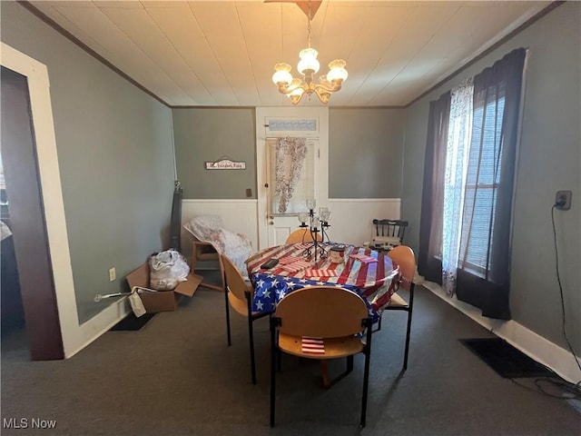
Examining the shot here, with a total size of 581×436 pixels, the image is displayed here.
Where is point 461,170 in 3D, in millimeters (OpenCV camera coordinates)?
(1683, -469, 2465)

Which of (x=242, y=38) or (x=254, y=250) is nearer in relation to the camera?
(x=242, y=38)

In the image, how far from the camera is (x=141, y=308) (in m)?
2.52

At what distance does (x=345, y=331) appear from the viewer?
128 cm

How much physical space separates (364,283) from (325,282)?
22cm

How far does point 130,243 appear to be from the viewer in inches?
106

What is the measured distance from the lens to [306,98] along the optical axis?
3500 mm

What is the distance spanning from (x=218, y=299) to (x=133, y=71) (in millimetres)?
2588

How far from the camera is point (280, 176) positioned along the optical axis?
384cm

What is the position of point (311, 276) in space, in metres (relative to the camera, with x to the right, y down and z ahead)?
(0.13, 0.35, 1.51)

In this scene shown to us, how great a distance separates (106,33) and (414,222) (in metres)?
3.84

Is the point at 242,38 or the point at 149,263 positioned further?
the point at 149,263

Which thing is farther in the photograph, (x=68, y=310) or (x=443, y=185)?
(x=443, y=185)

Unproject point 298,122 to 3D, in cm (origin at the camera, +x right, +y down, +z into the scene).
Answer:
(12, -146, 381)

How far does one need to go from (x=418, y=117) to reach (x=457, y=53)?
4.00ft

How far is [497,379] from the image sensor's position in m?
1.66

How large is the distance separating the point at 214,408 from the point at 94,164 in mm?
2159

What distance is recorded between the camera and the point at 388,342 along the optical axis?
2.07 meters

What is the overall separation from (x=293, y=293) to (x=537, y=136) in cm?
209

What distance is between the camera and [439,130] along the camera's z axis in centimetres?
279

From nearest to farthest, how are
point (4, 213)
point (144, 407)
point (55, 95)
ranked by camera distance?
1. point (144, 407)
2. point (55, 95)
3. point (4, 213)

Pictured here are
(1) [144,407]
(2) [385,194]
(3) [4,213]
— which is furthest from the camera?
(2) [385,194]

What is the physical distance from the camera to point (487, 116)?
2.13 meters
